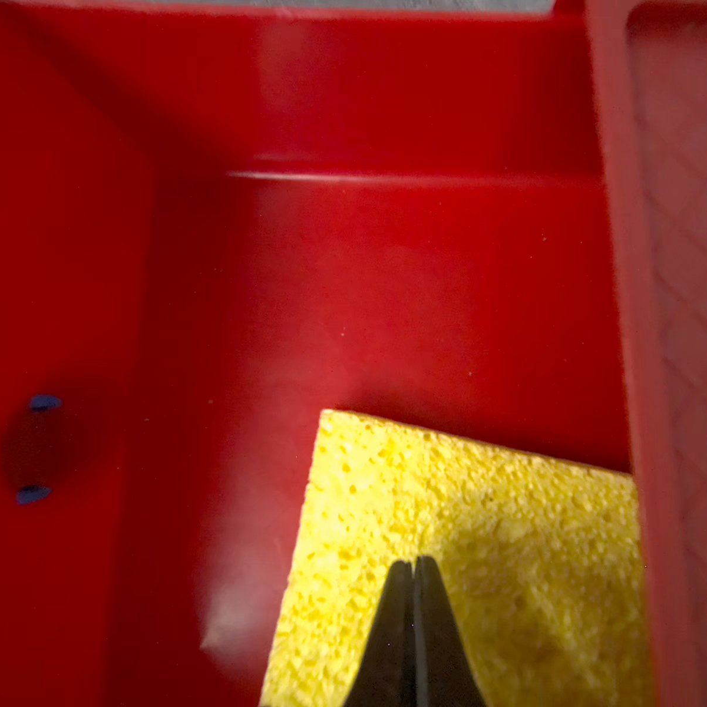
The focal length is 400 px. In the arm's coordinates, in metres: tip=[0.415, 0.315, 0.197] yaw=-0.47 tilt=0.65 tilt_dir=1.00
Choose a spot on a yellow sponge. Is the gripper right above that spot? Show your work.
Yellow sponge: at (527, 524)
Where the gripper would land: (407, 544)
Error right in the image ≈ 0.033 m
Error up in the image ≈ 0.009 m
Image right, in the arm's axes = (cos(yaw), sin(yaw)) = (cos(-0.47), sin(-0.47)) = (0.892, -0.453)
Image up, in the arm's axes = (-sin(yaw), cos(yaw)) = (0.453, 0.892)
Move = error right · image right + error up · image up = 0.033 · (0.892, -0.453) + 0.009 · (0.453, 0.892) = (0.034, -0.007) m
New position = tip + move = (0.415, 0.315) + (0.034, -0.007) = (0.449, 0.308) m
Distance to move = √(0.034² + (-0.007)²) = 0.035 m
Lined up (within 0.02 m)? 0.035 ≥ 0.02, so no
